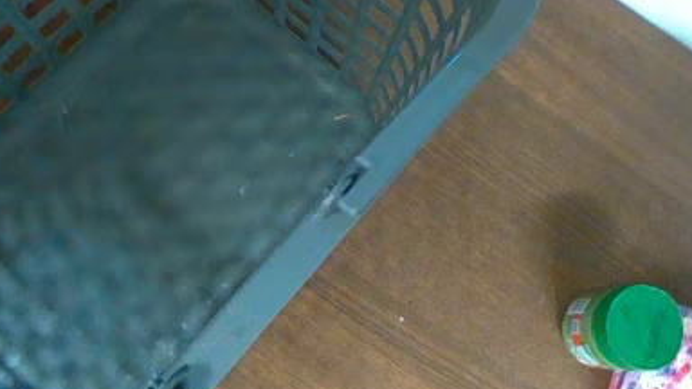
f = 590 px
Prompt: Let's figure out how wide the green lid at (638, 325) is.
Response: 7.1cm, roughly.

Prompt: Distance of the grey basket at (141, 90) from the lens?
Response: It's roughly 46.8cm from the lens.

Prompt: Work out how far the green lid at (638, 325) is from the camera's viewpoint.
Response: 44.9cm or so.

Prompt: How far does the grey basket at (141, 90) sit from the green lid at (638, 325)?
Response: approx 43.3cm

